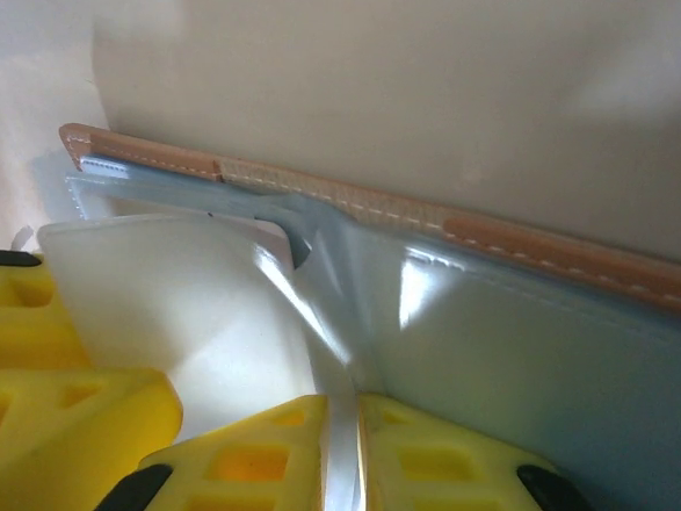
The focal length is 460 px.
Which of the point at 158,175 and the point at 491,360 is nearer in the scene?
the point at 491,360

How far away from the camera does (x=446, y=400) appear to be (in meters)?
0.071

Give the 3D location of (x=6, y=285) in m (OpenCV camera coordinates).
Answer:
(-0.068, 0.006, 0.092)

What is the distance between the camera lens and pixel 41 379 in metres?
0.071

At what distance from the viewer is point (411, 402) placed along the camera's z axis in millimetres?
76

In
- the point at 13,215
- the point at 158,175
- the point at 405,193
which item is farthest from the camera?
the point at 13,215

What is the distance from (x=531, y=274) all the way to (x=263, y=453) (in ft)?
0.157

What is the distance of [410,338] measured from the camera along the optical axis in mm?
69

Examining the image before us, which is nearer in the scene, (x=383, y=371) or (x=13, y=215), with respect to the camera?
(x=383, y=371)

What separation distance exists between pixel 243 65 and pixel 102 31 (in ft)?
0.138

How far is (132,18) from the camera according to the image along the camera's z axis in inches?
3.20

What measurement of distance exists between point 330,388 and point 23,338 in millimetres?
58

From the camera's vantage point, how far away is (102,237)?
0.079 m

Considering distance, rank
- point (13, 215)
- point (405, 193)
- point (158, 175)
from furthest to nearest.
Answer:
1. point (13, 215)
2. point (158, 175)
3. point (405, 193)

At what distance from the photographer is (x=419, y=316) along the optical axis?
6.5 centimetres

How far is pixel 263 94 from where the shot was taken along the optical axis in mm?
69

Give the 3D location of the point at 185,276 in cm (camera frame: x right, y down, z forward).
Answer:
(-2.8, 0.4, 8.1)

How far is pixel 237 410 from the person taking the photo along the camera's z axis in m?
0.097

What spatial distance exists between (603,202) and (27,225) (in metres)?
0.238

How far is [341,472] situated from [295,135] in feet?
0.214

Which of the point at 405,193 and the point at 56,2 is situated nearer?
the point at 405,193

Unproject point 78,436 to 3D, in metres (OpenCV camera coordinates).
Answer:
(-0.038, 0.026, 0.066)

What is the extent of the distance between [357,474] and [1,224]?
25.1 cm
